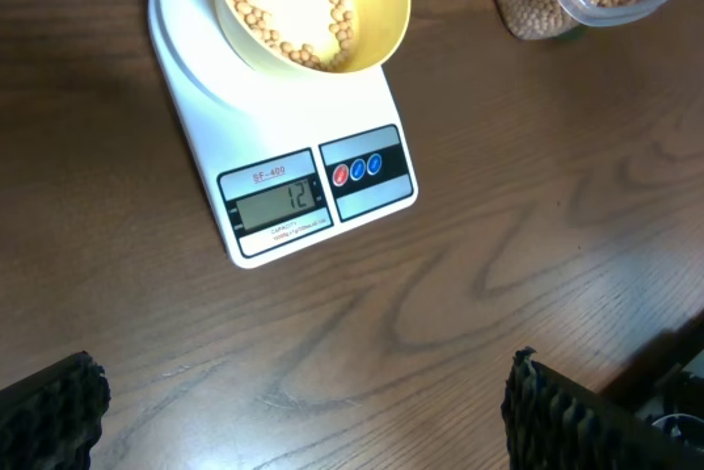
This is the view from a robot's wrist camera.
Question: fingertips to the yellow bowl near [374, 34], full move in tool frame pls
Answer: You'd move 4.2 cm right, 6.7 cm up and 22.9 cm forward.

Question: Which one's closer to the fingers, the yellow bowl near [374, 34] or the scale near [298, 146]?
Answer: The scale is nearest.

